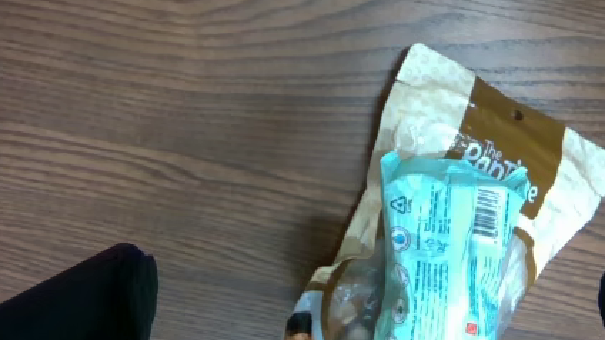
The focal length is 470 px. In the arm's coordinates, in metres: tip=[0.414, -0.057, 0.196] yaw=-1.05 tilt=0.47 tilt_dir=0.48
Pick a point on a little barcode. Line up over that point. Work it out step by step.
Little barcode: at (490, 197)
Going straight down, the gripper lands at: (362, 166)
Gap right in the picture ~ 0.067 m
Gap up in the picture ~ -0.011 m
Picture right, in the arm's axes = (cos(yaw), sin(yaw)) = (cos(-1.05), sin(-1.05)) = (0.498, -0.867)
Picture up, in the arm's axes = (-sin(yaw), cos(yaw)) = (0.867, 0.498)
Move = gap right * picture right + gap up * picture up = 0.067 * (0.498, -0.867) + (-0.011) * (0.867, 0.498) = (0.024, -0.064) m
Target = tip + move = (0.414, -0.057) + (0.024, -0.064) = (0.438, -0.121) m
Length of the move = sqrt(0.024**2 + (-0.064)**2) = 0.068 m
Lined up before moving (within 0.02 m)? 0.068 >= 0.02, so no
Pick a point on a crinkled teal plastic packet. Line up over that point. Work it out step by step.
Crinkled teal plastic packet: at (451, 207)
Going straight down, the gripper lands at: (362, 166)
Gap right in the picture ~ 0.046 m
Gap up in the picture ~ -0.016 m
Picture right, in the arm's axes = (cos(yaw), sin(yaw)) = (cos(-1.05), sin(-1.05)) = (0.498, -0.867)
Picture up, in the arm's axes = (-sin(yaw), cos(yaw)) = (0.867, 0.498)
Move = gap right * picture right + gap up * picture up = 0.046 * (0.498, -0.867) + (-0.016) * (0.867, 0.498) = (0.009, -0.048) m
Target = tip + move = (0.414, -0.057) + (0.009, -0.048) = (0.423, -0.105) m
Length of the move = sqrt(0.009**2 + (-0.048)**2) = 0.049 m
Lined up before moving (within 0.02 m)? 0.049 >= 0.02, so no
